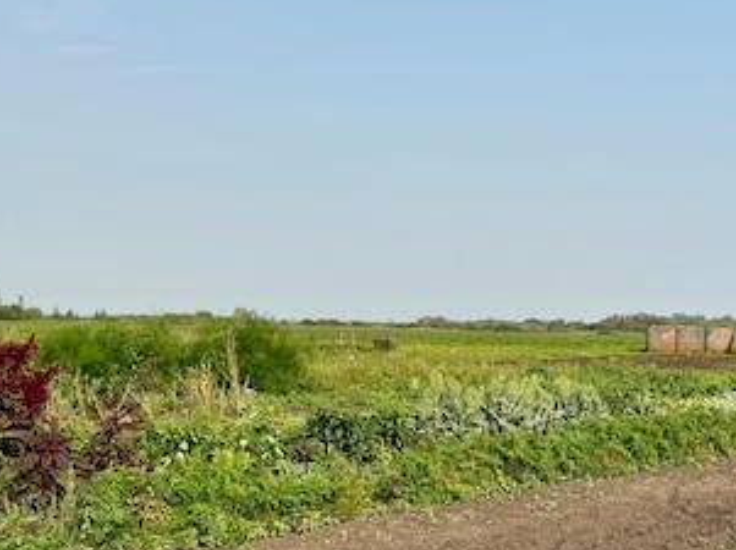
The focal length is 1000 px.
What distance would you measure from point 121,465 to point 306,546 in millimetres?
2288

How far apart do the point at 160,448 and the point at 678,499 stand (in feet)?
15.3

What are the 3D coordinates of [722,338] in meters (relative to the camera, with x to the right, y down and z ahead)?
(13.19, 2.37, 35.83)

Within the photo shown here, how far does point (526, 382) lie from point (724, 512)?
4753 mm

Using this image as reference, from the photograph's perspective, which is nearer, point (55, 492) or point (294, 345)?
point (55, 492)

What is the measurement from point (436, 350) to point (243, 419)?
55.1ft

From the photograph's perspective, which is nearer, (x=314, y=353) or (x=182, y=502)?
(x=182, y=502)

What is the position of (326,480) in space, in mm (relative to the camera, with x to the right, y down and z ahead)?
(-309, 1601, 7805)

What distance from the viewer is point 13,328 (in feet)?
76.5

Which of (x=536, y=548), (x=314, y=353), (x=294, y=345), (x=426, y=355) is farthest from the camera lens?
(x=426, y=355)

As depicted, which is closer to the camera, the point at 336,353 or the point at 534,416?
the point at 534,416

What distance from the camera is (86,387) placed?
1537 centimetres

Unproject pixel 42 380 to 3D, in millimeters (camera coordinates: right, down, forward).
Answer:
(-2369, 795, 7783)

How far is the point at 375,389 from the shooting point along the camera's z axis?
55.7 ft

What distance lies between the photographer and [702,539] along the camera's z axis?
6.07m

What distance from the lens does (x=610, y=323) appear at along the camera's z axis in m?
65.2

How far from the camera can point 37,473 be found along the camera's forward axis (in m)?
7.49

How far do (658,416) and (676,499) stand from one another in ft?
10.6

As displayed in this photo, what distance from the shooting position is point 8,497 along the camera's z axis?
740cm

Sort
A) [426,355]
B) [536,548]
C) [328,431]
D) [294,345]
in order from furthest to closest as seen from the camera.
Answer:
[426,355] → [294,345] → [328,431] → [536,548]

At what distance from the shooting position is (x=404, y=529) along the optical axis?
22.2 feet

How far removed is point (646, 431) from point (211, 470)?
4543mm

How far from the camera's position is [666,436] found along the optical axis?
9.94m
